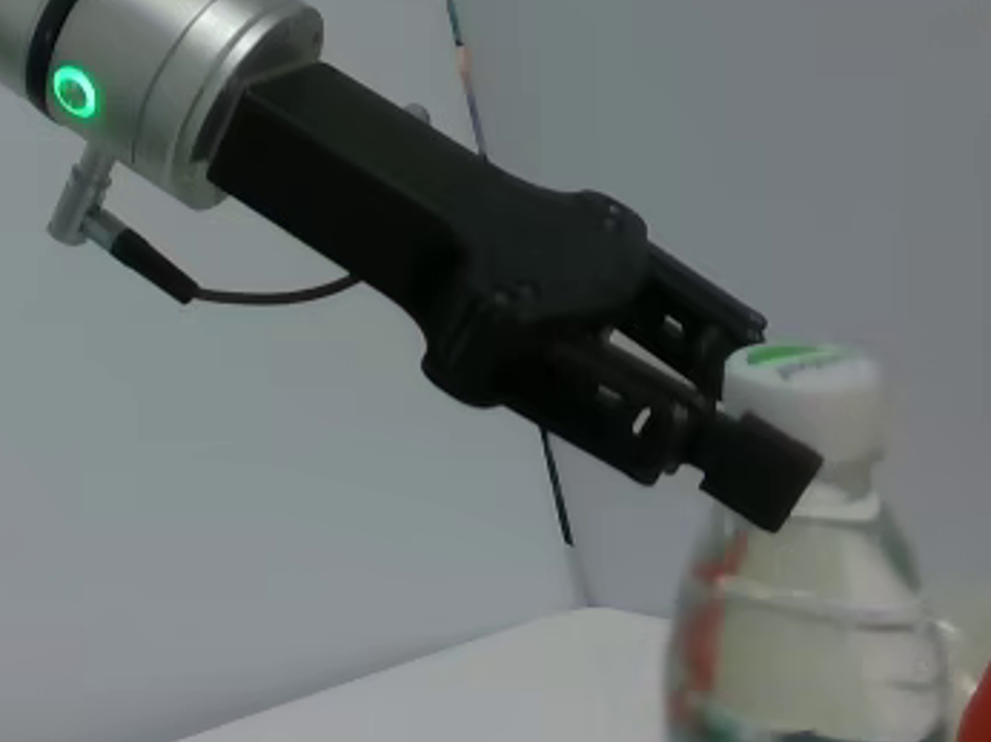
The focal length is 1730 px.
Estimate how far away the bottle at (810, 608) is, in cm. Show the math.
Physical span ≈ 5.8 cm
Edge pixels: (677, 608), (923, 608)
Span in pixels = 923 − 677 = 246 px
Depth = focal length × physical span / span in pixels = 1730 × 5.8 / 246 = 40.8 cm
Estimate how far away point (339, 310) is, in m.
0.943
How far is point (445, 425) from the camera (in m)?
0.958
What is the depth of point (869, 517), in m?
0.404
